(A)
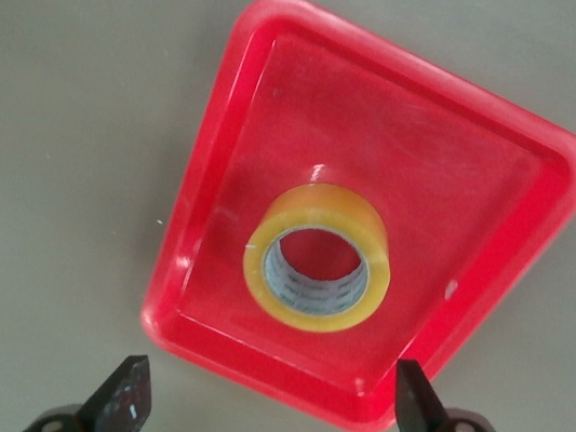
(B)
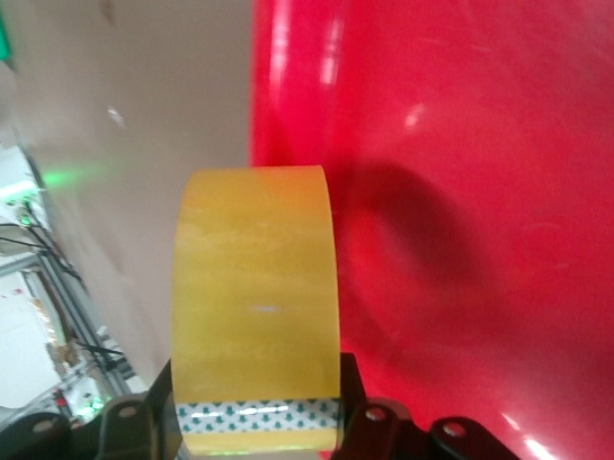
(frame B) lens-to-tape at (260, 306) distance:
0.121 meters.
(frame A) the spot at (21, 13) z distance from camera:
0.327 meters.
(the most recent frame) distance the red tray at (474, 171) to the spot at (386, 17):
0.068 meters.
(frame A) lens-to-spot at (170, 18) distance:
0.308 meters.
